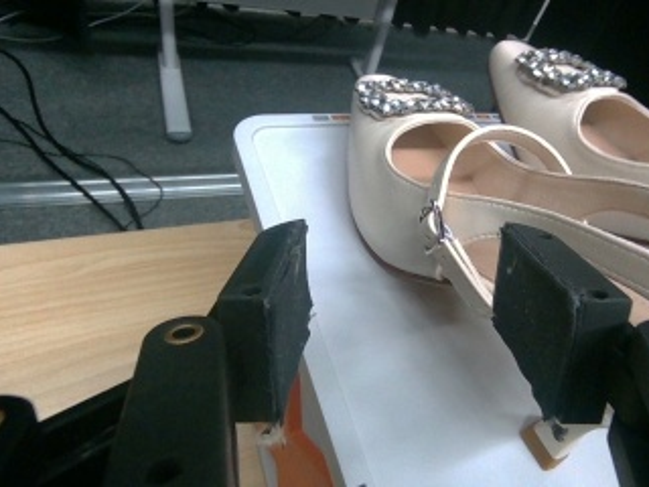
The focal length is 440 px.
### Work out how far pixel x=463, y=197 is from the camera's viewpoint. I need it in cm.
14.6 cm

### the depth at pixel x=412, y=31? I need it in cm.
212.6 cm

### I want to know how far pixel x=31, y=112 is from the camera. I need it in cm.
133.9 cm

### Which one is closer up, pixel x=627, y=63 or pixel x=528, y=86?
pixel x=528, y=86

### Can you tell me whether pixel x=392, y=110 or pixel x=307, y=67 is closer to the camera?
pixel x=392, y=110

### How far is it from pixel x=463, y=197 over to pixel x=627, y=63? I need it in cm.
125.8 cm

